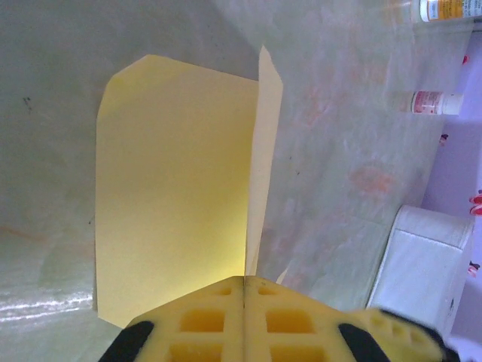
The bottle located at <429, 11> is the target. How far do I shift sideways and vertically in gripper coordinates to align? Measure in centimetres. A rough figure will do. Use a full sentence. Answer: To line the gripper up with the bottle located at <429, 11> in its own frame, it should move 20 centimetres right and 8 centimetres up.
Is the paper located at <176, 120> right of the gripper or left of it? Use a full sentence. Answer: Horizontally, the paper located at <176, 120> is offset from the gripper to the left.
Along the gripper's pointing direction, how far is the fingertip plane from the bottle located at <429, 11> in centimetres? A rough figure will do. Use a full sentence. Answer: Depth-wise, along the approach, the bottle located at <429, 11> lies in front of the fingers by 30 centimetres.
